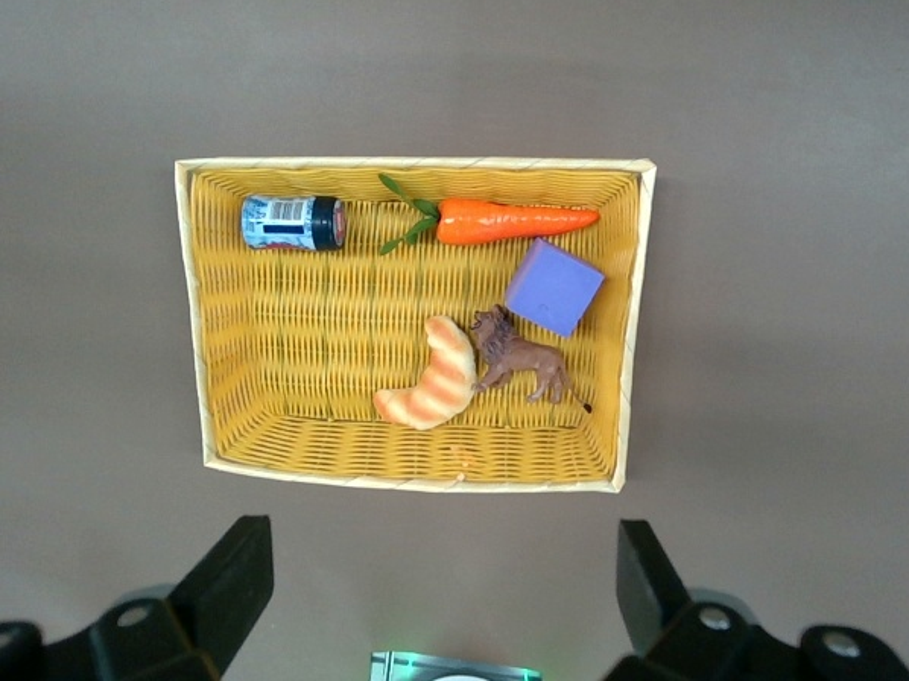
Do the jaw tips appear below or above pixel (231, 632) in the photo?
above
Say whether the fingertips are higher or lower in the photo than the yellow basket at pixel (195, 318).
lower
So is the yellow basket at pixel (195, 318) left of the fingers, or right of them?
left
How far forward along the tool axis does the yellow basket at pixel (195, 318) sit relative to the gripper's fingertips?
0.349 meters
